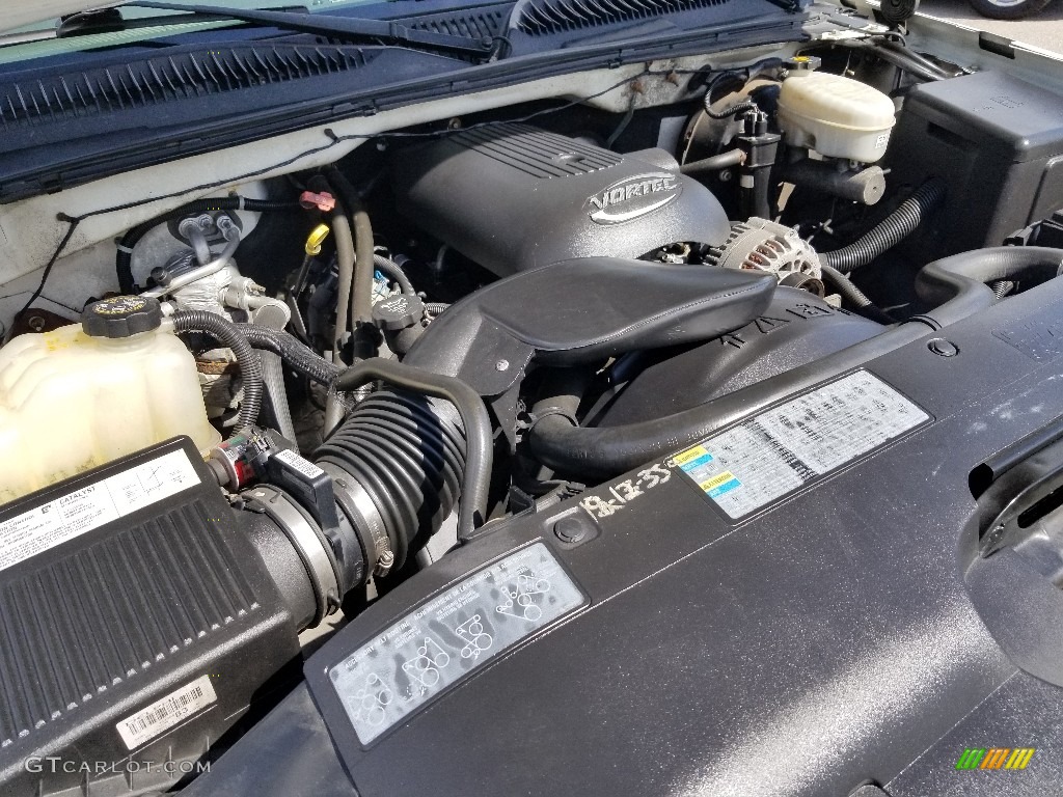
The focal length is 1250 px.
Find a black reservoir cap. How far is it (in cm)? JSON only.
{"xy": [121, 317], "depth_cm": 114.9}
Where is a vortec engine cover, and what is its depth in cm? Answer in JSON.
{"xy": [551, 197], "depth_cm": 134.3}
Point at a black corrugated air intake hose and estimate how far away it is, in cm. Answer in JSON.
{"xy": [410, 454], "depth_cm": 105.4}
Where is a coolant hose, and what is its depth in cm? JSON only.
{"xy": [748, 400], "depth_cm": 104.7}
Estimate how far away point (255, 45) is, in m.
1.349
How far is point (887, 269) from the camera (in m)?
1.719
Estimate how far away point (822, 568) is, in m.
0.910
